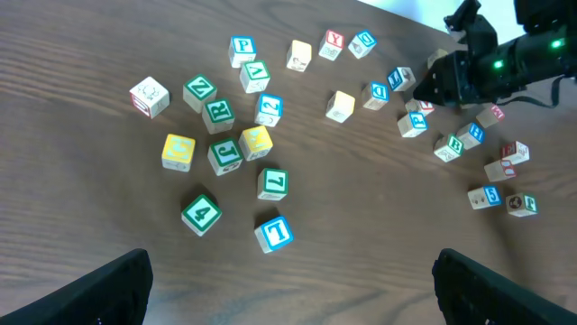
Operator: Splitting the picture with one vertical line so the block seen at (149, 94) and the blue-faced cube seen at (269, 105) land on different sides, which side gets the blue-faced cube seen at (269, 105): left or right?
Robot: Right
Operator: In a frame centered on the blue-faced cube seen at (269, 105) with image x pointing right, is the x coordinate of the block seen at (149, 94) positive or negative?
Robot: Negative
